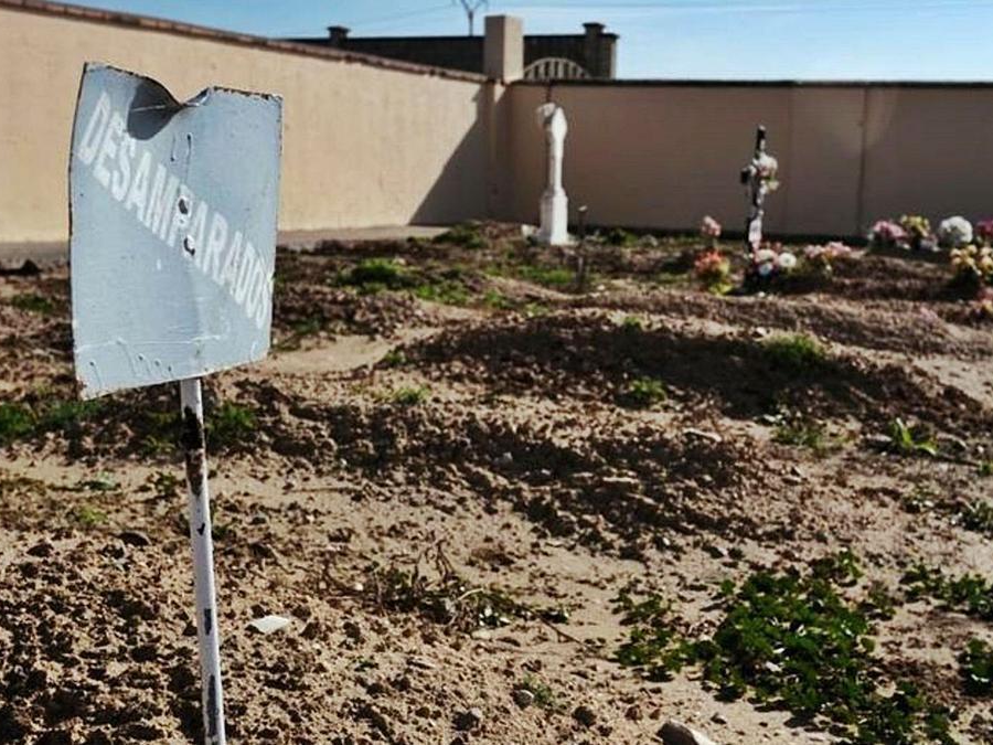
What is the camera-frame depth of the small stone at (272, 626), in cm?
312.1
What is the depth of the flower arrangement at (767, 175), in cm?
1225.8
